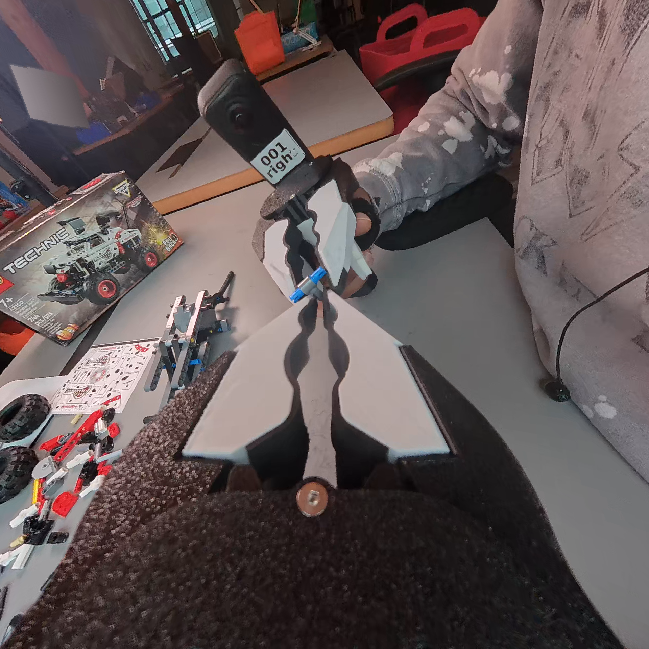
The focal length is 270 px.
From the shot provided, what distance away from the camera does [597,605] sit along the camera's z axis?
0.439 feet

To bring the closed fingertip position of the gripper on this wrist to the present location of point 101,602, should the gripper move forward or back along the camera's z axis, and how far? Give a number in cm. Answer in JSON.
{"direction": "back", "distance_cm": 11.3}

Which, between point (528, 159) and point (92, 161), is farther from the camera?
point (92, 161)

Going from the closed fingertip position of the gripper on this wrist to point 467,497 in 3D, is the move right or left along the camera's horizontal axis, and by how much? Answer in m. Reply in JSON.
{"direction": "right", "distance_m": 0.029}

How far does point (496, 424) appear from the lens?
0.19 meters

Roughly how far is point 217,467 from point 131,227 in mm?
541

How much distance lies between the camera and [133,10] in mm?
3287

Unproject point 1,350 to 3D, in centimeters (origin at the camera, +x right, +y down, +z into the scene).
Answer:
(-189.0, 15.3, 159.2)

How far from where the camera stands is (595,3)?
0.15 metres

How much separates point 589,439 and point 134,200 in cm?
63.1

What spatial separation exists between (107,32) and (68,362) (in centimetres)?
463.8

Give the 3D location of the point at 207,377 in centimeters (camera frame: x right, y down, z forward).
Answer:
(-3.6, 1.6, 8.4)

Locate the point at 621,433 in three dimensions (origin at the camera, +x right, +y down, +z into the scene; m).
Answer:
(0.175, 0.064, 0.161)

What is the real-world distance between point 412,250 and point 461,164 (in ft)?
0.37

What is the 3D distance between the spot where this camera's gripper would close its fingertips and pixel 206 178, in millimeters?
670

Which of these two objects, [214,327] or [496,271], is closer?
[496,271]

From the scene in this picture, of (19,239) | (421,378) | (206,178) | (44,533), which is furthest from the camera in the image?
(206,178)

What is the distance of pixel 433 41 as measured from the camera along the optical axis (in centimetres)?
74.7

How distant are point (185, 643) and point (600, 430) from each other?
0.24 meters

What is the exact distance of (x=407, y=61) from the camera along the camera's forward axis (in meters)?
0.75

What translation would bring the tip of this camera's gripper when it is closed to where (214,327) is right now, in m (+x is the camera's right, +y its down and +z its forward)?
(-0.134, 0.018, 0.179)

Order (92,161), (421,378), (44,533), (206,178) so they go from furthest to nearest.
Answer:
1. (92,161)
2. (206,178)
3. (44,533)
4. (421,378)

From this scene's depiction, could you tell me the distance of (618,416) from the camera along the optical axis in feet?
0.53

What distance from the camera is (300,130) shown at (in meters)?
0.68

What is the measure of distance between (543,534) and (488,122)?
384 millimetres

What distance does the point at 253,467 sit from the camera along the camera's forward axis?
64mm

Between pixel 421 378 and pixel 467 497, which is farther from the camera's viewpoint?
pixel 421 378
